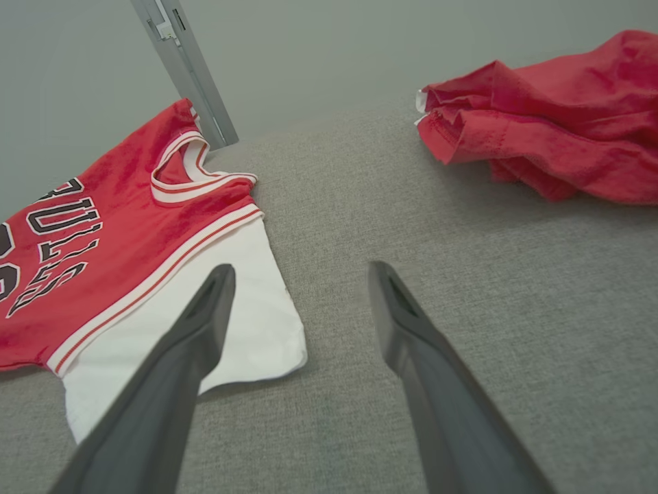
Prompt: Need the closer of the garment located at (90, 261) and pixel (27, 62) to the camera.
Response: the garment located at (90, 261)

Prompt: Check whether the distance from the camera to pixel (578, 232) exceeds 40cm. Write 1 for yes and 0 for no.
Response: 0

Prompt: Does pixel (69, 321) appear closer to the camera than pixel (640, 430) in this picture? Write 1 for yes and 0 for no.
Response: 0

Prompt: camera to pixel (464, 238) longer than camera to pixel (112, 73)? Write 1 for yes and 0 for no.
Response: 0

Prompt: Find the distance between the garment located at (90, 261) and pixel (464, 238). Answer in cm. Roughly is fine.
Response: 28cm

Prompt: How far away does pixel (427, 43) sit from the point where this was shot? Answer in cm. Roughly is fine.
Response: 65cm

